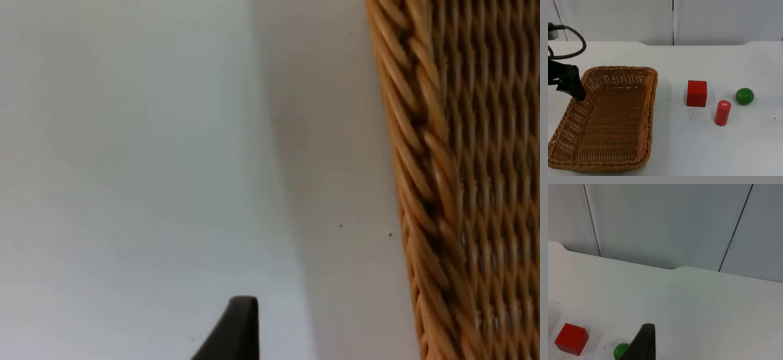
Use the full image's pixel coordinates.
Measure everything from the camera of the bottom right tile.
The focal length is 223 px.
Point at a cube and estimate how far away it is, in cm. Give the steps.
Position in the image: (571, 338)
Edge pixels: (559, 332), (584, 345)
Size in the image = sqrt((584 - 559)^2 + (345 - 332)^2) = 28 px
Real size ≈ 6.4 cm
Distance from the camera = focal length * real size / size in the image = 223 * 6.4 / 28 = 51.0 cm
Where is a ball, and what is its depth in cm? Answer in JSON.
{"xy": [620, 351], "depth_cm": 50.0}
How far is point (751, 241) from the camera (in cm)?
61.3
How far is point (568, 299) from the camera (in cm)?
62.1
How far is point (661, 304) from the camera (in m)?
0.634
